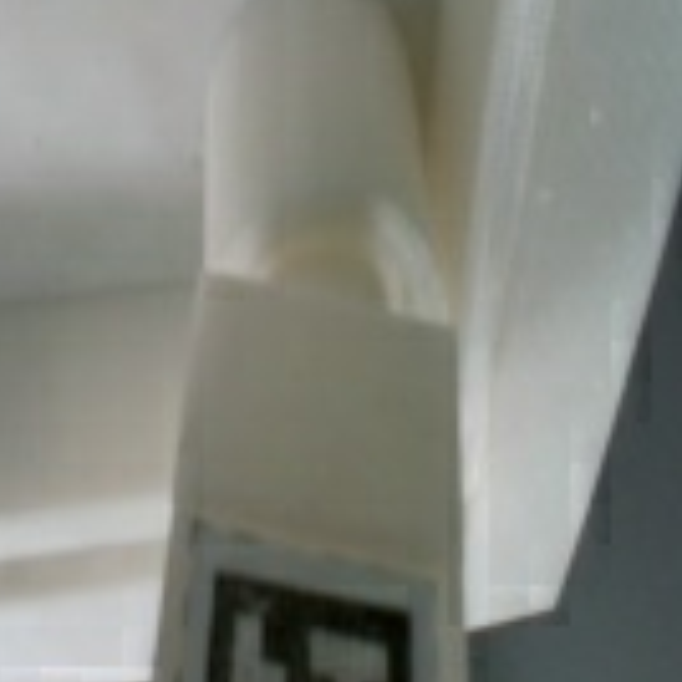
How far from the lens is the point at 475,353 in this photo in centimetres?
11.9

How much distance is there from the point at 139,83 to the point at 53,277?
31 millimetres

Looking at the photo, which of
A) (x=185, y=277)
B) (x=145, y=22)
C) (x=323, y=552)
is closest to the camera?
(x=323, y=552)

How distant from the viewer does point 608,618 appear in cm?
22.1

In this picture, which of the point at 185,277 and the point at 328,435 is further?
the point at 185,277

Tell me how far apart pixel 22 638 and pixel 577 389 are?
0.097 m

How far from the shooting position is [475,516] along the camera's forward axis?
0.452ft

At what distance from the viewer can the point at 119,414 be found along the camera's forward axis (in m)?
0.139

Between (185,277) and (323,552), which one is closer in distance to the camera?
(323,552)

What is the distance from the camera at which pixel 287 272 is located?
109 millimetres

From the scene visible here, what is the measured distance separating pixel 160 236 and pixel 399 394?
0.060 meters

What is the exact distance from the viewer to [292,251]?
10.9 cm

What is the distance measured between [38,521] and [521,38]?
0.289 ft

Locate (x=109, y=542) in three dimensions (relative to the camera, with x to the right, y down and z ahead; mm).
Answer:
(-40, 19, 135)

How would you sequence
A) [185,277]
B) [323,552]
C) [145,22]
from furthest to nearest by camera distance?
[185,277] → [145,22] → [323,552]

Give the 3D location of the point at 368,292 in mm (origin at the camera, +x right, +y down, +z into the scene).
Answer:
(4, -4, 110)

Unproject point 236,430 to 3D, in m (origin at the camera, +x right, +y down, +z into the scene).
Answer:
(-0.012, 0.006, 0.094)

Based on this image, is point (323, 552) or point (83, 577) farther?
point (83, 577)

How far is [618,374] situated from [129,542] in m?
0.080

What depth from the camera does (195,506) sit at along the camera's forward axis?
0.090 m

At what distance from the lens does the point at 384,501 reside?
3.68 inches

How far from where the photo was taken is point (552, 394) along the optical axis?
0.410 ft

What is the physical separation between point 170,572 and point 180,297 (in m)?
0.064
